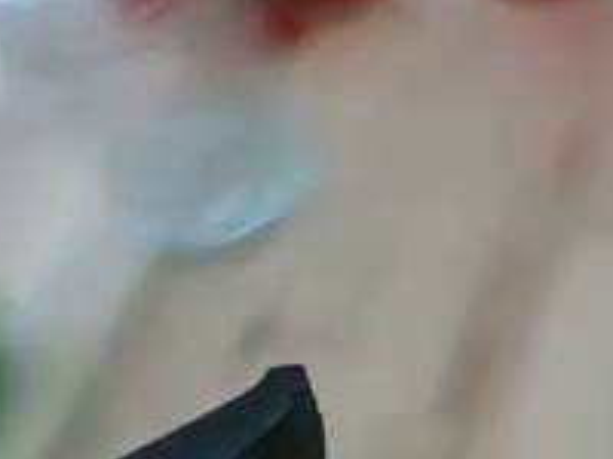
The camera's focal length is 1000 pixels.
what depth is pixel (53, 136) at
Tell me briefly.
Somewhere near 39.5 cm.
is pixel (485, 84) further away than 80 cm from cam
No.
Could you check if pixel (531, 240) is closer to the camera than 13 cm?
No.
What's the distance to pixel (494, 200) from the camera position? Tell me briefly.
Roughly 30.5 cm.
Less than 40 cm from the camera: is that where pixel (191, 267) is?
Yes.
How much distance separates the camera from pixel (121, 240)? Tell me briefly.
34.7 cm from the camera.
